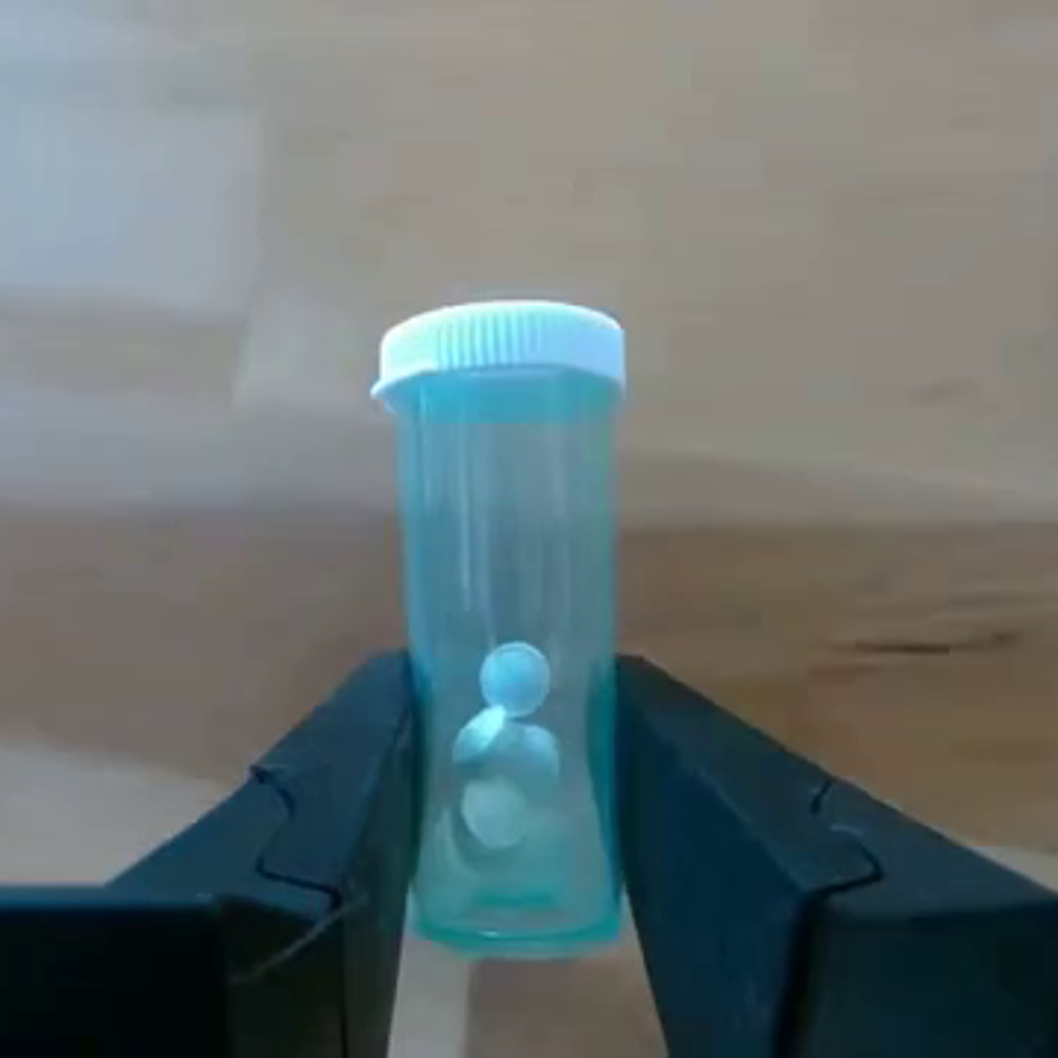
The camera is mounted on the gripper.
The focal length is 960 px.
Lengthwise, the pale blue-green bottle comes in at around 66 millimetres.
